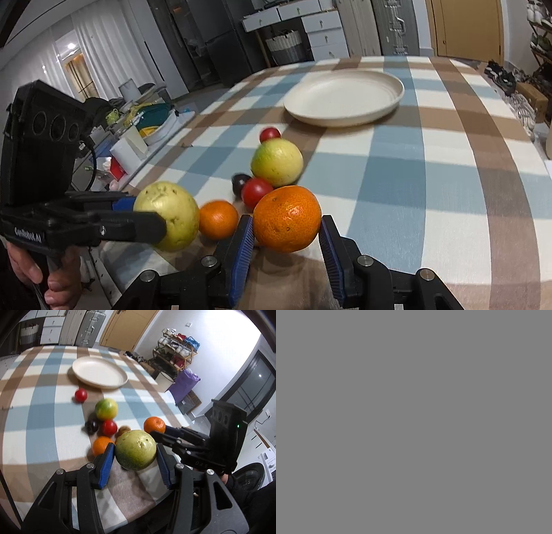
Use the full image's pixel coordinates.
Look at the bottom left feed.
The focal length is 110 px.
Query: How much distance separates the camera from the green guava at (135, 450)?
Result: 9.9 centimetres.
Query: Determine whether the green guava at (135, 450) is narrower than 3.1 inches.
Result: Yes.
